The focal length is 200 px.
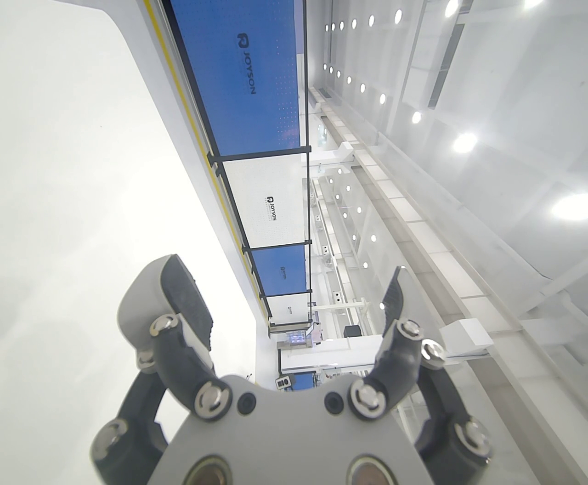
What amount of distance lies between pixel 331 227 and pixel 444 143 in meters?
3.08

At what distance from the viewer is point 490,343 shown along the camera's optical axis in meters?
2.90

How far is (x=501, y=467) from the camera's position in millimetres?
2526

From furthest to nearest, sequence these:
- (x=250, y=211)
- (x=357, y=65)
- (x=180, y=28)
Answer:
(x=357, y=65)
(x=250, y=211)
(x=180, y=28)

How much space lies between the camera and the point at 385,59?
466.6cm

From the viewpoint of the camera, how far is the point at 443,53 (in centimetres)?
350.2

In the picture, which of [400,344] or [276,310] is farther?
[276,310]

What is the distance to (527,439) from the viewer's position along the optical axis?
2587 mm

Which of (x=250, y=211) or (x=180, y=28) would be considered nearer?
(x=180, y=28)

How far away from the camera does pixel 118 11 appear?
1099mm

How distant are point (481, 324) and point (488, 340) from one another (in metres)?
0.28

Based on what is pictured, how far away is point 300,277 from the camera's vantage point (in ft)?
8.96

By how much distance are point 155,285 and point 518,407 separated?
4.63m

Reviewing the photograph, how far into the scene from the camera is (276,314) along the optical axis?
3.28 m

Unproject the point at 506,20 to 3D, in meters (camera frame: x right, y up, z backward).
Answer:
(2.881, 3.028, -2.705)

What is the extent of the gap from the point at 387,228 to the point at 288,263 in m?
3.42

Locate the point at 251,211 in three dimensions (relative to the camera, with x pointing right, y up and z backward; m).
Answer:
(-0.382, 0.380, -2.079)

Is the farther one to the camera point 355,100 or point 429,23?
point 355,100

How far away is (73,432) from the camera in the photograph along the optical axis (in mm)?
179

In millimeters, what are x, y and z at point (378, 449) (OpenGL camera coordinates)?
(22, -49, -50)

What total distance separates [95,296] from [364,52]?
7423mm

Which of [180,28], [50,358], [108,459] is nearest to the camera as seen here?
[108,459]

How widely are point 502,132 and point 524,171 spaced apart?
640 mm
